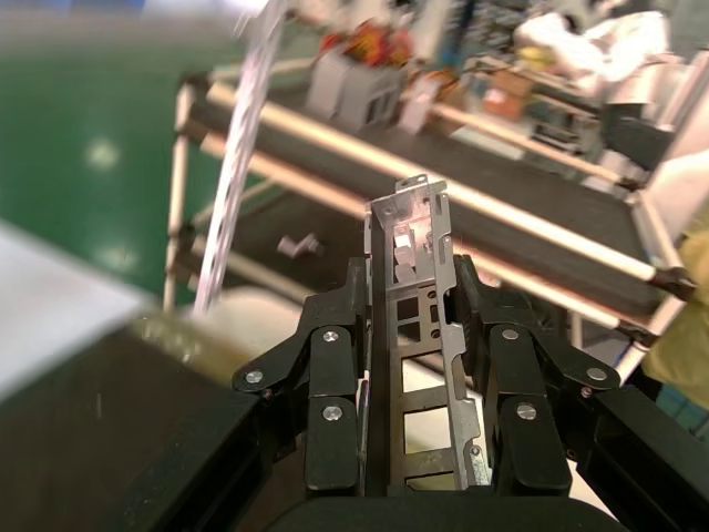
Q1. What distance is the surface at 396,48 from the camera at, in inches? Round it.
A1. 49 inches or so.

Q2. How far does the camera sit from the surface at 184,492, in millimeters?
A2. Estimated at 80 millimeters.

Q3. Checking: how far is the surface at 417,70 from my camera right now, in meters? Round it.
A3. The surface at 417,70 sits about 1.33 meters away.

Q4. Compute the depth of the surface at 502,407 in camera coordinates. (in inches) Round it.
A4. Estimated at 4 inches.

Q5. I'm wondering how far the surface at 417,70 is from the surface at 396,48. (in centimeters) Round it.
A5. That's roughly 12 centimeters.

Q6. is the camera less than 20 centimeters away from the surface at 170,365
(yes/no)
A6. no

